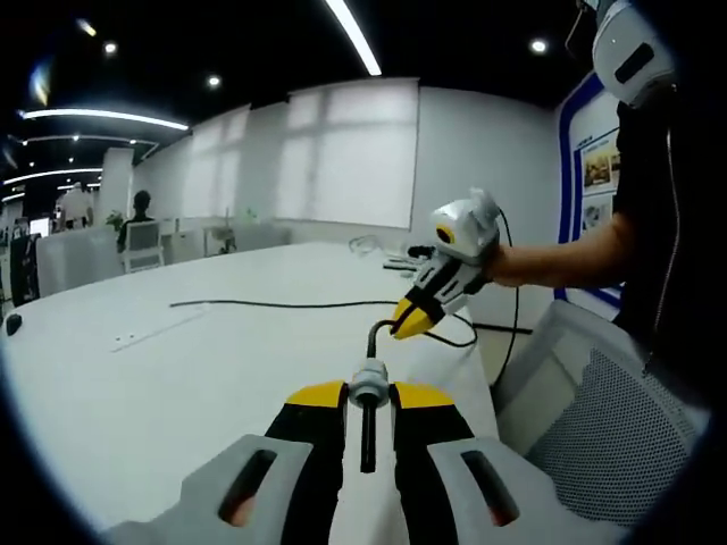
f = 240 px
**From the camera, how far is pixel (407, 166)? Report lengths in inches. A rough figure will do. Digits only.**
95

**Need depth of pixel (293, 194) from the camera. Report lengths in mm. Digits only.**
2865

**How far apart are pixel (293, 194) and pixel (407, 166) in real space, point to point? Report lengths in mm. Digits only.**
1463

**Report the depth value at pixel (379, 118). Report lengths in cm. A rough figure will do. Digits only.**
234

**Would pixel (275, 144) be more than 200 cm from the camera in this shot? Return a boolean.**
true

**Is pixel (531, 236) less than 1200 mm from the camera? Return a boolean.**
false

